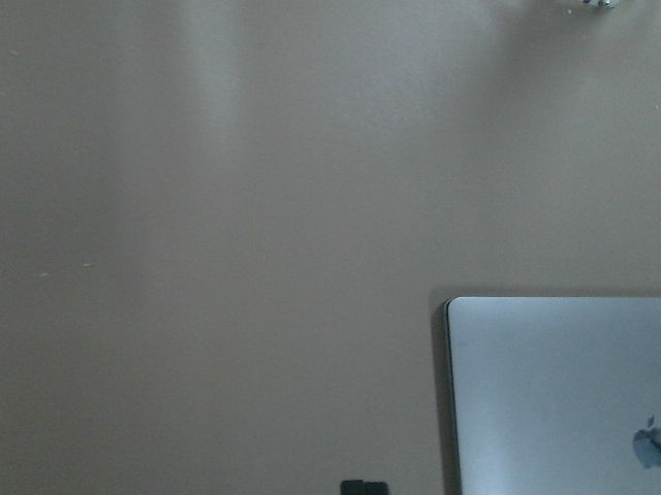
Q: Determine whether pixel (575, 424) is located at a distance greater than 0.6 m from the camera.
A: no
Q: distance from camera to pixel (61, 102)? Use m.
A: 0.31
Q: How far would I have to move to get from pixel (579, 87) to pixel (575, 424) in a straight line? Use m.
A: 0.28
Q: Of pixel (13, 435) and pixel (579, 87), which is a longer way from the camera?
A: pixel (579, 87)
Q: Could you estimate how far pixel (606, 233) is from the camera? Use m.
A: 0.39
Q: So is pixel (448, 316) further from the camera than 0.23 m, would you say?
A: yes
